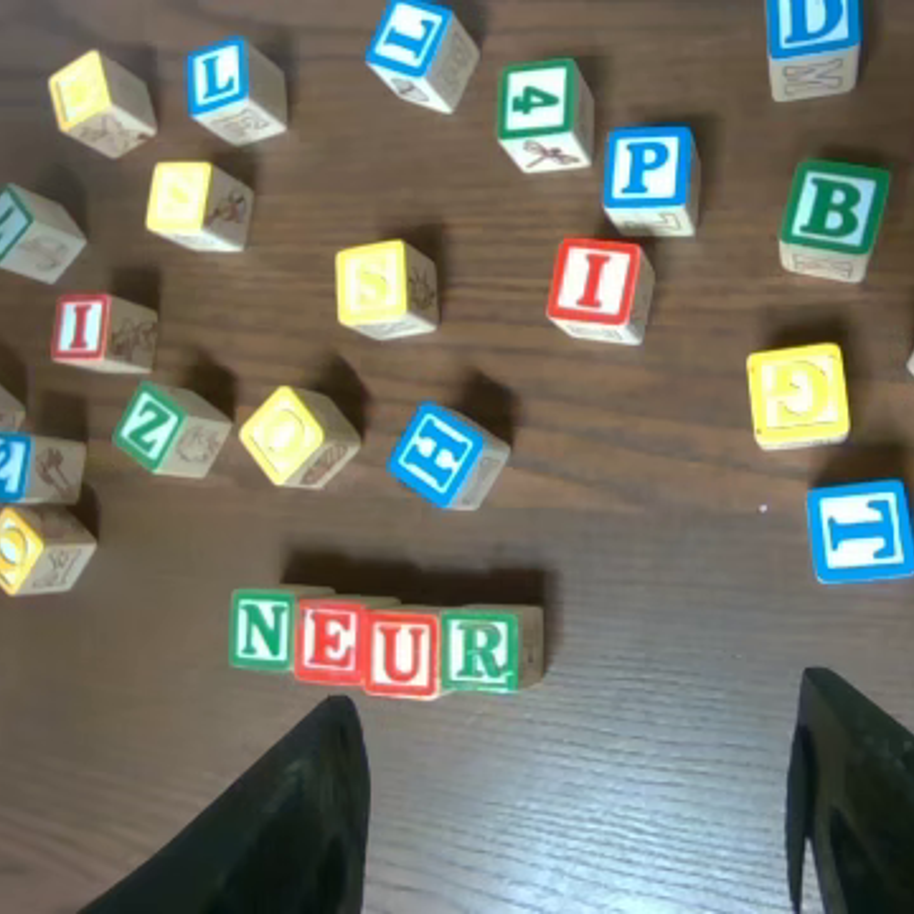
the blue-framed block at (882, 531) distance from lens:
0.26 m
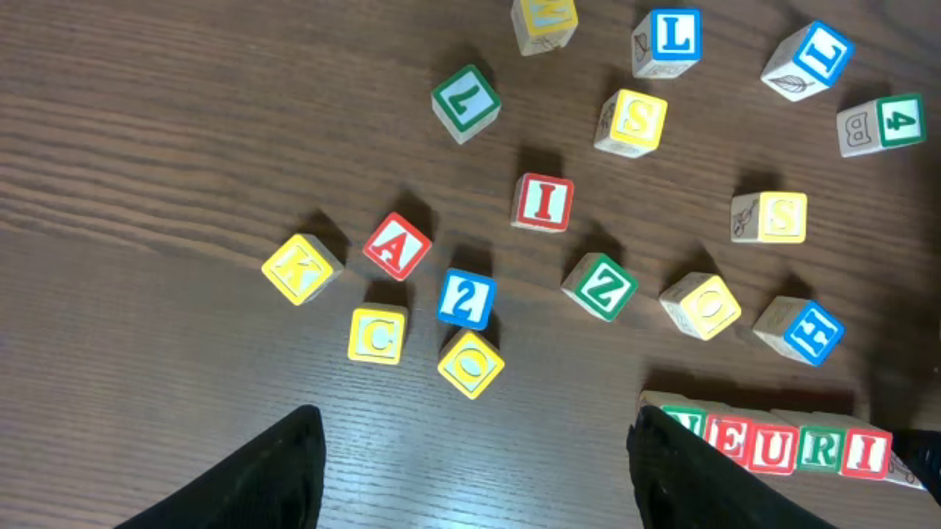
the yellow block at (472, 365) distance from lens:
0.28 m
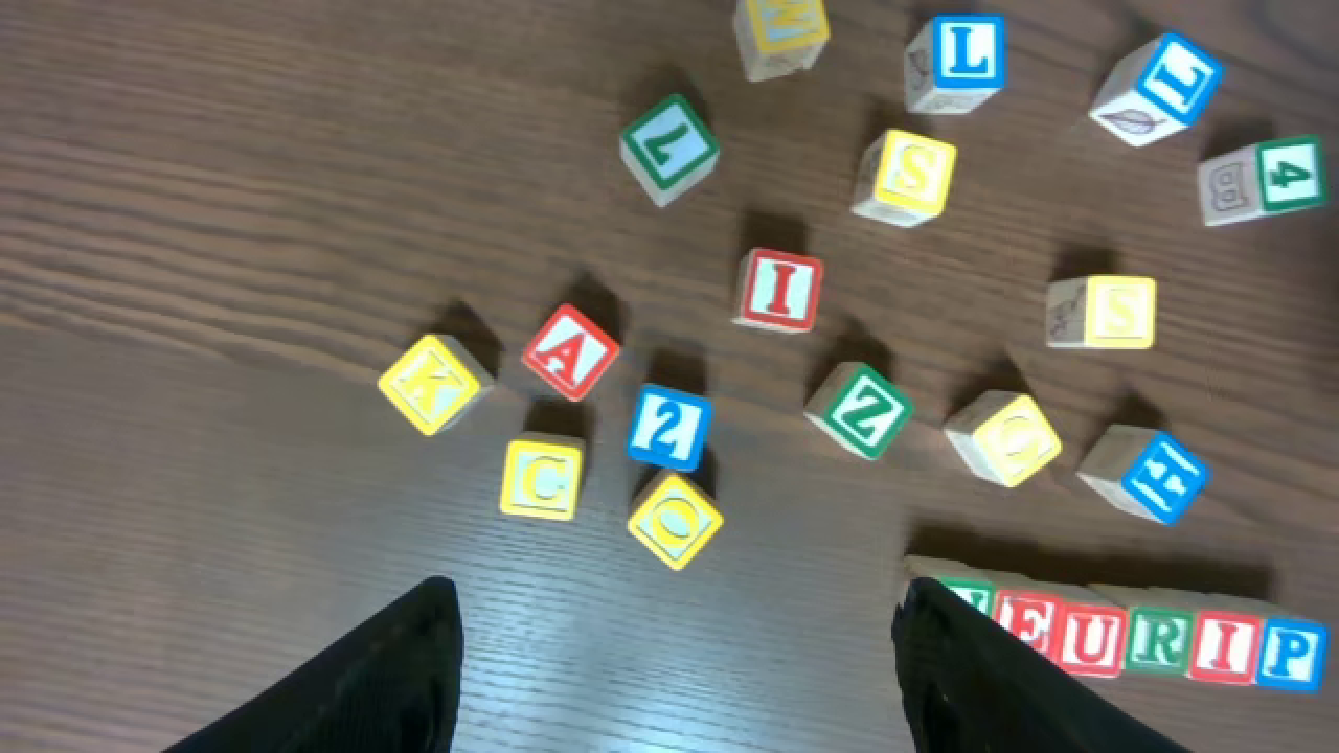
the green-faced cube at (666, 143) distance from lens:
0.27 m
